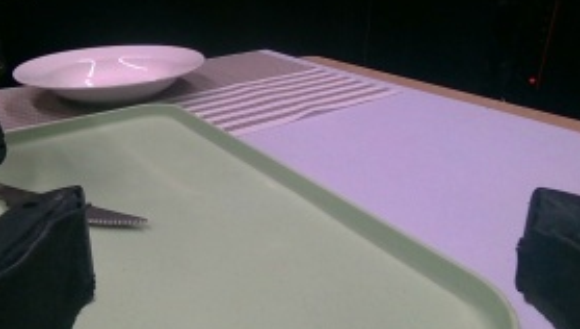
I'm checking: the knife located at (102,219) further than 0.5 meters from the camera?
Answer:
No
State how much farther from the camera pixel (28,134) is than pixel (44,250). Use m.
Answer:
Roughly 0.314 meters
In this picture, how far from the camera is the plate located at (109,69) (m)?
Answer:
Roughly 0.575 meters
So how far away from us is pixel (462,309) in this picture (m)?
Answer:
Roughly 0.208 meters
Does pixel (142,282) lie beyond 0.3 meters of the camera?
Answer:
No
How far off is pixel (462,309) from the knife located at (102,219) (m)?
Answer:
Roughly 0.202 meters
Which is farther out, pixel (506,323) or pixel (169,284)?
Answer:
Pixel (169,284)
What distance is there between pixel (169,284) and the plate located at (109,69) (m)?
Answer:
Roughly 0.435 meters
